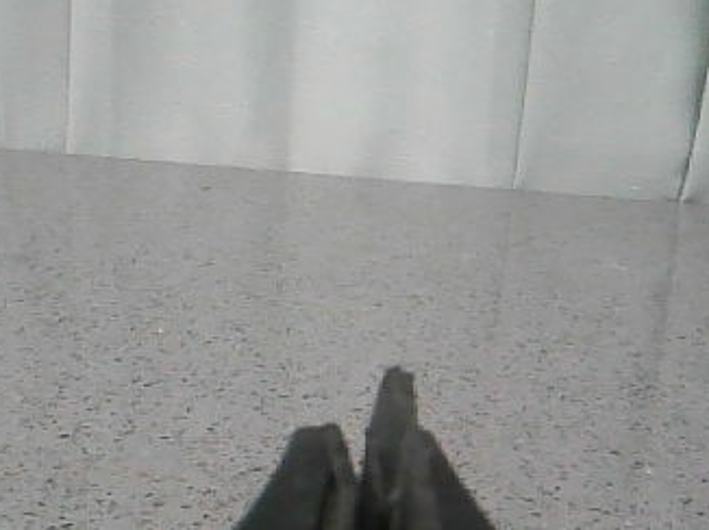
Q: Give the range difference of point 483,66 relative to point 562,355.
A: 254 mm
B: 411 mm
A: A: 254 mm
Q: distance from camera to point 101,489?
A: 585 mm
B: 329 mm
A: B: 329 mm
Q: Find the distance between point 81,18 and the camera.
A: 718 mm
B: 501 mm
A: A: 718 mm
